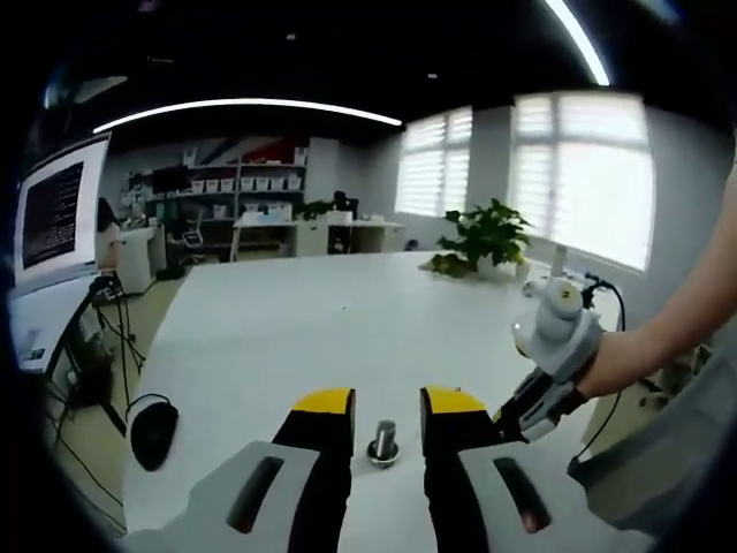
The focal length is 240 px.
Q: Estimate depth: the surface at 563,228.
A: Around 1953 millimeters.
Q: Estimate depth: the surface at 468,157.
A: Around 3091 millimeters.
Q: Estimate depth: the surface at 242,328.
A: Around 468 millimeters.
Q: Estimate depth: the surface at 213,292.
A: Around 626 millimeters.
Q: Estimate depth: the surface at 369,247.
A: Around 3920 millimeters.
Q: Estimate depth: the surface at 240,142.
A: Around 4241 millimeters.
